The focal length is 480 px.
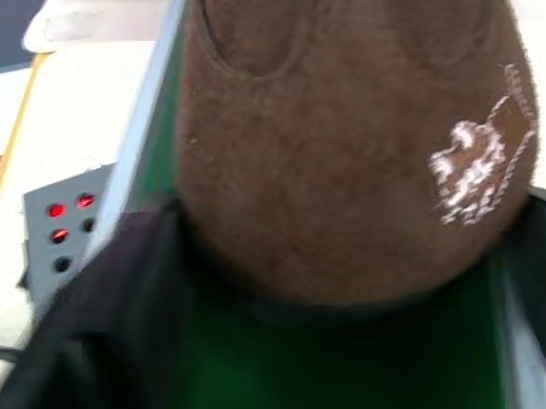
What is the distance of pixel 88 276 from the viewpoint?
0.229ft

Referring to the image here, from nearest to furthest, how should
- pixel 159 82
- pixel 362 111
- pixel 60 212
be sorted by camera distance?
pixel 362 111, pixel 159 82, pixel 60 212

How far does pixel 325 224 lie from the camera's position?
0.232 ft

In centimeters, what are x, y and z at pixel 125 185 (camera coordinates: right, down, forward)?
(-3.3, -0.4, 10.8)

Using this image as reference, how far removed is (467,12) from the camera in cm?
6.9

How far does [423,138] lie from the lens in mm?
67

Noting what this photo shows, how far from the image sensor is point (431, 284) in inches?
3.10

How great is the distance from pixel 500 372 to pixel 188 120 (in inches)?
2.84

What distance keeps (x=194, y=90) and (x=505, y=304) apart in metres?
0.070

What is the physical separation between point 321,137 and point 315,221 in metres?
0.013

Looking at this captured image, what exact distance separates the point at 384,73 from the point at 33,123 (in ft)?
0.674

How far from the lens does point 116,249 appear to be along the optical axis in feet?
0.243

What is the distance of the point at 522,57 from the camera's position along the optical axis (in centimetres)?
7.2

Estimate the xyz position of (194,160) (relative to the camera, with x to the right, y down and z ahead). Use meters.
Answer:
(-0.013, -0.007, 0.078)

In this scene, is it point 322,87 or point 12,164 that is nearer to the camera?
point 322,87

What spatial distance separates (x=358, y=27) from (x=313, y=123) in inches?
0.64

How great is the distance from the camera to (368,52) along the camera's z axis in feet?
0.221

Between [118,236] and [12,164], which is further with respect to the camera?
[12,164]

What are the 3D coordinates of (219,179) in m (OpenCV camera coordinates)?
(-0.008, -0.004, 0.075)

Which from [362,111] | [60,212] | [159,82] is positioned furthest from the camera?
[60,212]

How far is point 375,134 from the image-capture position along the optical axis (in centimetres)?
6.7

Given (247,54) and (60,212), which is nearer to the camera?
(247,54)

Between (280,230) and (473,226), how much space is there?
0.031 m
